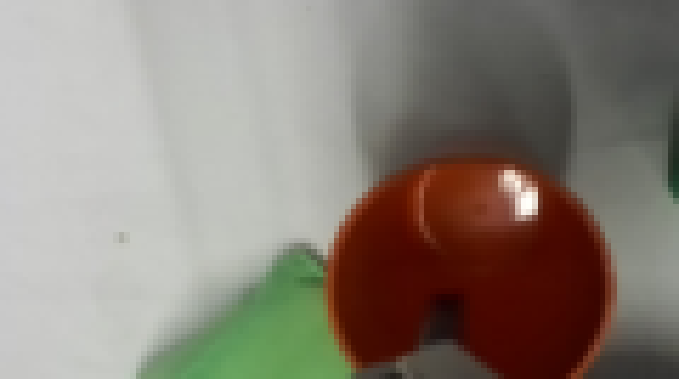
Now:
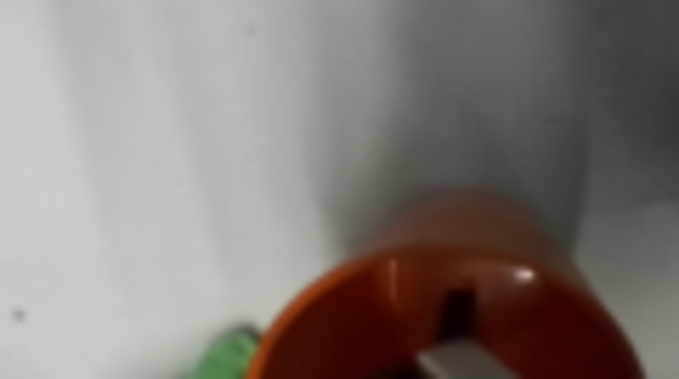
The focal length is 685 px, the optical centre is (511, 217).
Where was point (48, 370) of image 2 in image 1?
[143, 282]
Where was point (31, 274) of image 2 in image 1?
[131, 204]
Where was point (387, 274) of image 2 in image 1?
[416, 204]
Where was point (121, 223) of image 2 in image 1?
[204, 162]
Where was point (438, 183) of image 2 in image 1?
[455, 127]
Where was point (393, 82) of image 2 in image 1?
[419, 46]
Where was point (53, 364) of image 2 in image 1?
[148, 278]
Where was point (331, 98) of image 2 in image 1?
[370, 60]
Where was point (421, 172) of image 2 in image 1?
[442, 118]
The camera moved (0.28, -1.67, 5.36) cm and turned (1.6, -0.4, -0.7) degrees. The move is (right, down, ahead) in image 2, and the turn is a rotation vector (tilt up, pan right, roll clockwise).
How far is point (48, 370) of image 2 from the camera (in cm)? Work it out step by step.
In image 1: (143, 282)
Lens distortion: small
With the camera's turn undone = (143, 282) rotated by (-1.6, 0.4, 0.7) degrees = (147, 297)
Disparity in x = 147 - 48 = 99 px
Pixels from centre = 147 - 511 = -364 px
Depth = (focal length · move right - pixels from centre · move ahead) / disparity = (685 · 0.28 - (-364) · 5.36) / 99 = (191.8 - (-1951.04)) / 99 = 2142.84 / 99 = 21.6 cm
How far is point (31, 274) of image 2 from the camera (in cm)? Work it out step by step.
In image 1: (131, 204)
Lens distortion: small
With the camera's turn undone = (131, 204) rotated by (-1.6, 0.4, 0.7) degrees = (137, 219)
Disparity in x = 137 - 31 = 106 px
Pixels from centre = 137 - 511 = -374 px
Depth = (focal length · move right - pixels from centre · move ahead) / disparity = (685 · 0.28 - (-374) · 5.36) / 106 = (191.8 - (-2004.64)) / 106 = 2196.44 / 106 = 20.7 cm
